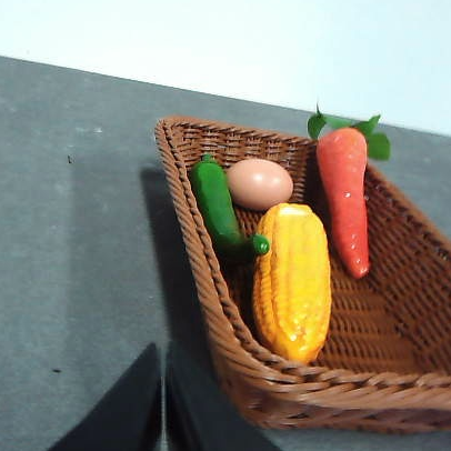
### Should an alarm that triggers when the corn is right of the gripper in the camera view stay silent?
no

### If the left and right halves of the photo were swapped, would the carrot end up in the left half?
yes

### In a top-to-bottom list of what's in the photo, would the carrot be placed ahead of the corn?
yes

